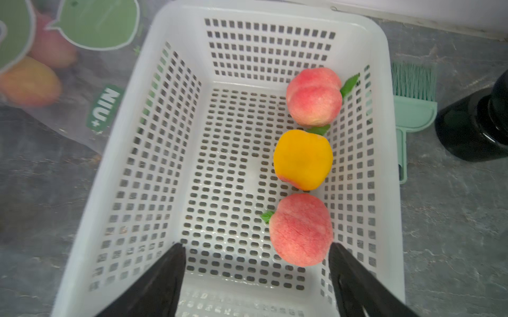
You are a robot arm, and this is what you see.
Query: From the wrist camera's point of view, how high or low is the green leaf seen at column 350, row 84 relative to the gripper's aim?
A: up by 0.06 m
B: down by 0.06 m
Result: A
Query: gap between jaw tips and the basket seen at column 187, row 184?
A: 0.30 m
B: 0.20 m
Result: B
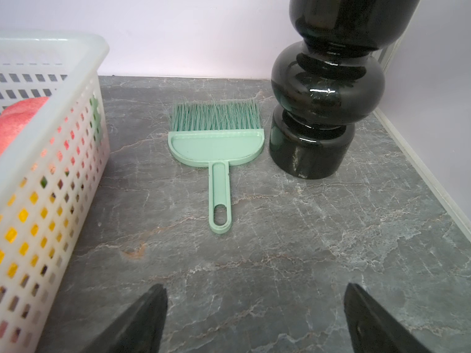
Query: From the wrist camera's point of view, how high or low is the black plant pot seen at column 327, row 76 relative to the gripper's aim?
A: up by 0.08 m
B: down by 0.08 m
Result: A
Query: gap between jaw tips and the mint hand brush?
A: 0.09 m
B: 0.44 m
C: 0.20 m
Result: C
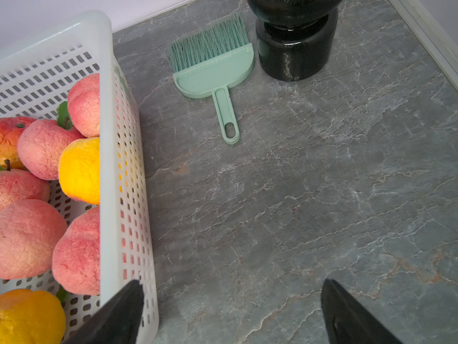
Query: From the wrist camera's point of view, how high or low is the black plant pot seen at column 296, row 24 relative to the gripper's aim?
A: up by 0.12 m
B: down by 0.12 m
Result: A
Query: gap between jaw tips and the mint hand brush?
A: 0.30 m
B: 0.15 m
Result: A
